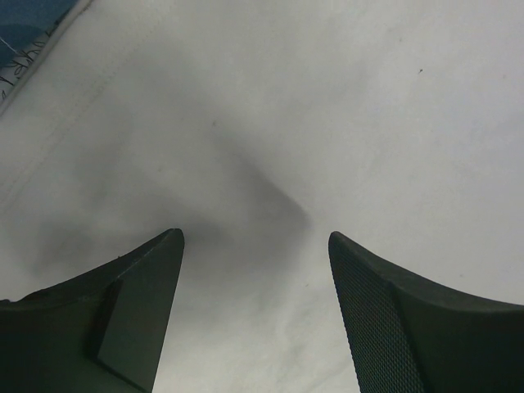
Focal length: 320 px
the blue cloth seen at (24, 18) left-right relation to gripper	Left.
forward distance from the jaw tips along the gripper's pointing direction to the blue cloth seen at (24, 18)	3 cm.
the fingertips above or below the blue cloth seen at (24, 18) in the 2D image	Below.
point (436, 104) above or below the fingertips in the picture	Above.
